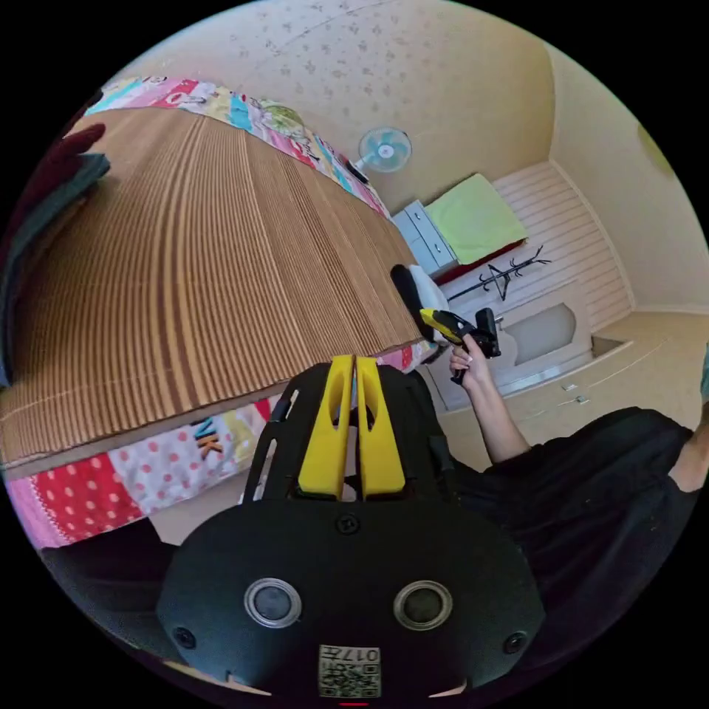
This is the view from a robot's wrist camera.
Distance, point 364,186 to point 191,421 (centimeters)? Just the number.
160.7
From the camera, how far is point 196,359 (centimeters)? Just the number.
17.2
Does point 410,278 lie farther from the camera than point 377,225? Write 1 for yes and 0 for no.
0
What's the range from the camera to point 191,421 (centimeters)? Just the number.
15.1
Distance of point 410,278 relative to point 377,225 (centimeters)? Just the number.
38.5
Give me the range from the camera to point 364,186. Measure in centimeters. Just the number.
113.6
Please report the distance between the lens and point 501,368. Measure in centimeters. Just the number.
208.9
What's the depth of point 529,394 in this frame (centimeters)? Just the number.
131.9
